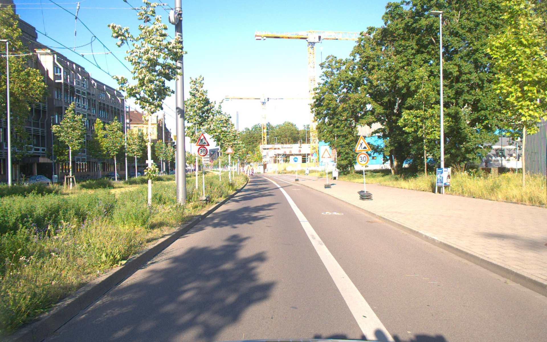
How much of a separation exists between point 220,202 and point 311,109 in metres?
40.5

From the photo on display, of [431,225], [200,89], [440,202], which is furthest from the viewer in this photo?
[200,89]

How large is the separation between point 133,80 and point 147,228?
483cm

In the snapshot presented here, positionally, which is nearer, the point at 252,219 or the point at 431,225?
the point at 431,225

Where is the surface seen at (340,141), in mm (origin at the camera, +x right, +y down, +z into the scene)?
(7043, -2882, 51676)

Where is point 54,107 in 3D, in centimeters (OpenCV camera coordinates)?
(-3824, -987, 7888)

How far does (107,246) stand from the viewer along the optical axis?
711 cm

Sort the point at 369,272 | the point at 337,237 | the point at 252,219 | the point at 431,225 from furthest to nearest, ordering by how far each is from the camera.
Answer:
1. the point at 252,219
2. the point at 431,225
3. the point at 337,237
4. the point at 369,272

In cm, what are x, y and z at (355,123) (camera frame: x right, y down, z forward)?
(924, -514, 5515)

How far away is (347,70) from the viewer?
48.8 m

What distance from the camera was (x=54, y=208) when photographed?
32.8ft

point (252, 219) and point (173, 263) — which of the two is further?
point (252, 219)

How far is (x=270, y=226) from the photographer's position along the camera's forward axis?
12.6 meters

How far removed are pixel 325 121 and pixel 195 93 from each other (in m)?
36.1

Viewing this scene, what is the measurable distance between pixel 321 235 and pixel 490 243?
3739 mm

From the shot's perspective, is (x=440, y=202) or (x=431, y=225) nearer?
(x=431, y=225)

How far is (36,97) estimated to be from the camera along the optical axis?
144 feet

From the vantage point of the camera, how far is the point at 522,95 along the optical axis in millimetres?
18874

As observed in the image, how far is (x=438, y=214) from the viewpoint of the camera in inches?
551

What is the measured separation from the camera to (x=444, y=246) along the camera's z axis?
30.6 feet

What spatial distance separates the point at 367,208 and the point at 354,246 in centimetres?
782

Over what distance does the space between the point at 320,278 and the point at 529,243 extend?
15.0ft

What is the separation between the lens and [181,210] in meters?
15.0
